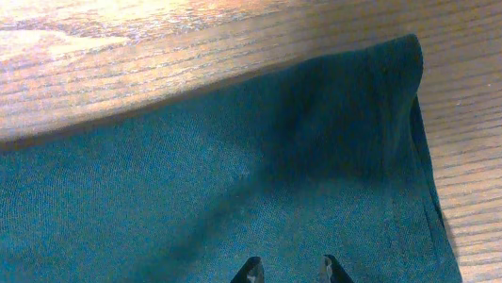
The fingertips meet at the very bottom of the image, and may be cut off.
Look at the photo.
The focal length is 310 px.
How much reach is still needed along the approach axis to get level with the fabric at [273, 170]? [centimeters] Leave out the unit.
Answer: 6.8
